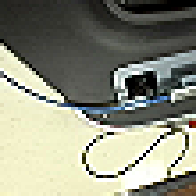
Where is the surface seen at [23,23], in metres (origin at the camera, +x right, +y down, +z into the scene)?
(-0.076, -0.079, 0.374)

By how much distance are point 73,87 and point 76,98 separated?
0.013 metres

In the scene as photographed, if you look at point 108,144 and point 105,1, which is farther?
point 108,144

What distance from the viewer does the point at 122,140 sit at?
0.794 meters

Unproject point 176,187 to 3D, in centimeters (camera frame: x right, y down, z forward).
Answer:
(21.3, 24.6, 85.9)

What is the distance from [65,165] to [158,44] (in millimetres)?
486

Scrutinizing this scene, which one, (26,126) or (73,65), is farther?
(26,126)

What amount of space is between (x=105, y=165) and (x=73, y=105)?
44.0 centimetres

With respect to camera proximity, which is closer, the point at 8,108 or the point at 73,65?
the point at 73,65

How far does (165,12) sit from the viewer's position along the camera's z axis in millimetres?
370

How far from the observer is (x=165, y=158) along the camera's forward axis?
0.837 meters

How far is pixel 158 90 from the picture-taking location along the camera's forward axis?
40.6cm

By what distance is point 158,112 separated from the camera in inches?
16.24

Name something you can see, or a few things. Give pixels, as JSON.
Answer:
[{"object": "loose cable", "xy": [144, 155]}]

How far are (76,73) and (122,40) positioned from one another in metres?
0.066

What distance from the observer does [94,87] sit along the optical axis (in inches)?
15.68

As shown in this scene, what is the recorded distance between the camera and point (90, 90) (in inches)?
15.68

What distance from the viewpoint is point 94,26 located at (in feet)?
1.256
